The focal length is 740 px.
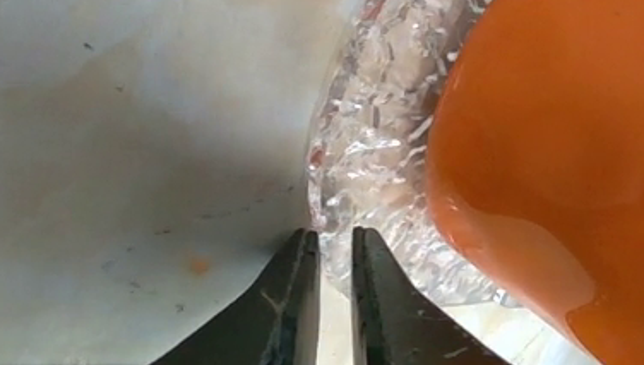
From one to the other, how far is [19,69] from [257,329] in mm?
45

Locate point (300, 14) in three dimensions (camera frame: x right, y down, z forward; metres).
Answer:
(-0.004, -0.028, 0.122)

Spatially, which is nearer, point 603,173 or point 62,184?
point 62,184

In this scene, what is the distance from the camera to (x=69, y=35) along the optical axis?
3.78 inches

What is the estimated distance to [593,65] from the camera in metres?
0.132

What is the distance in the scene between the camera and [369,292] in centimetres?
11.2

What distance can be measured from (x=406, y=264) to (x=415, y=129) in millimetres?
38

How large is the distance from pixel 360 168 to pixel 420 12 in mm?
33

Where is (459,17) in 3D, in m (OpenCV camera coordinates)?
(0.028, -0.033, 0.147)

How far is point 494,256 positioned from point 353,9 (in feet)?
0.196

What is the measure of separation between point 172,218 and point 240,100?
2.3 cm

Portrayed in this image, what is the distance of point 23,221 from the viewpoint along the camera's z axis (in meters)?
0.105

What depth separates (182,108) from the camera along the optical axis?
11.5 cm

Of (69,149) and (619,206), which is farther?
(619,206)

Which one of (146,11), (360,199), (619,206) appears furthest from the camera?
(360,199)

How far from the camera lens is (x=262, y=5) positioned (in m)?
0.116

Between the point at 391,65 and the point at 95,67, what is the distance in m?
0.060

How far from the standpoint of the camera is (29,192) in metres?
0.104

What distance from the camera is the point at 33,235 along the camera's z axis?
107 mm

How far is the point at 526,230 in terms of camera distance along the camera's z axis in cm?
14.1

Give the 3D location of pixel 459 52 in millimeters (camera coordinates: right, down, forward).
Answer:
(28, -27, 151)

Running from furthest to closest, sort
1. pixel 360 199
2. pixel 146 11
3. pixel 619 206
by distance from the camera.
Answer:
pixel 360 199 → pixel 619 206 → pixel 146 11

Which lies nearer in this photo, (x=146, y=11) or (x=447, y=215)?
(x=146, y=11)
